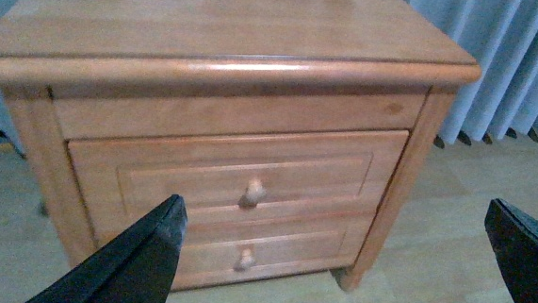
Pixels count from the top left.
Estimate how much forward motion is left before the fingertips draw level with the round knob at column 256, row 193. 28.2 centimetres
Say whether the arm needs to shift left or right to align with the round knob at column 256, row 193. left
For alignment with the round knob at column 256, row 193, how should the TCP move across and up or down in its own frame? left: 6.2 centimetres, down: 22.2 centimetres
